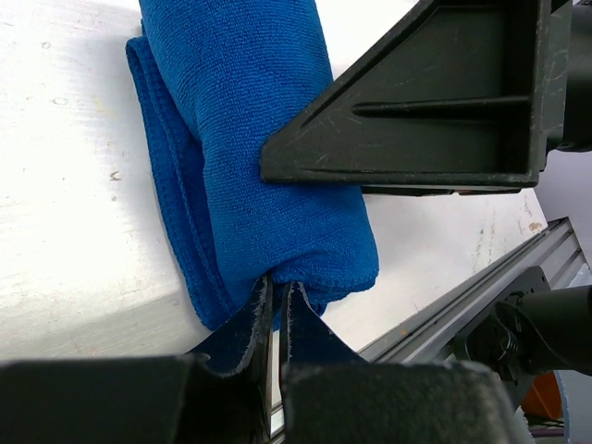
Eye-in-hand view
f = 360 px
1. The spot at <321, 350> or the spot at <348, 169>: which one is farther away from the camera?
The spot at <348, 169> is more distant.
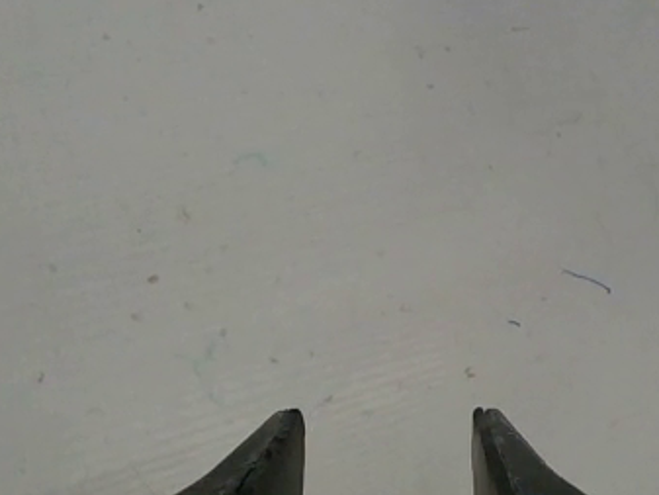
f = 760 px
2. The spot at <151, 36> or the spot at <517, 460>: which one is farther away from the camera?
The spot at <151, 36> is more distant.
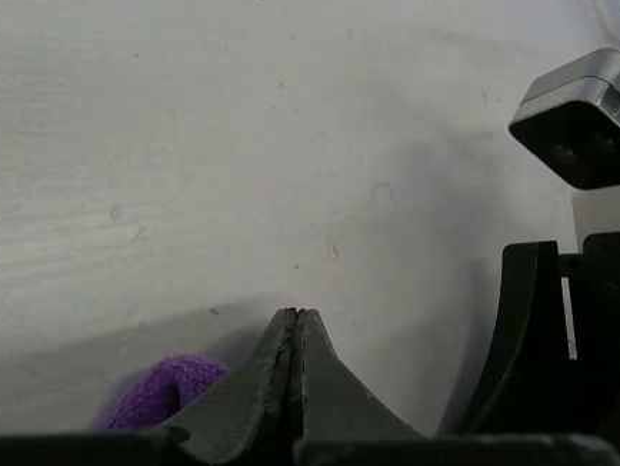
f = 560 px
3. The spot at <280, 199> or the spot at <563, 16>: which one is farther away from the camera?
The spot at <563, 16> is more distant.
